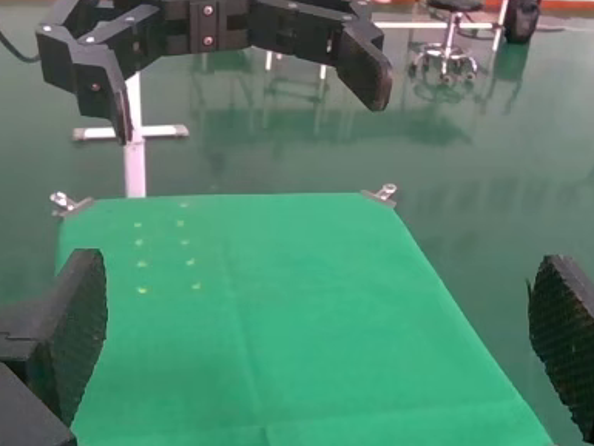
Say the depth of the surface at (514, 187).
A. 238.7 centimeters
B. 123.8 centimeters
A
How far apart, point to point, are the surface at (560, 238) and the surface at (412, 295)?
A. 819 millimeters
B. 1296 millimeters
B
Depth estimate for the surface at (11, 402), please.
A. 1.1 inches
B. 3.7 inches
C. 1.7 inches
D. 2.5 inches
B
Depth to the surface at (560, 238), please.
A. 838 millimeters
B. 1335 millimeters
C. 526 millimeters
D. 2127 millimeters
D
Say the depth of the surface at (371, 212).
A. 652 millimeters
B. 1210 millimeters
B
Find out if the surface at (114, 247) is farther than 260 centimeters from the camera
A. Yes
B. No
B
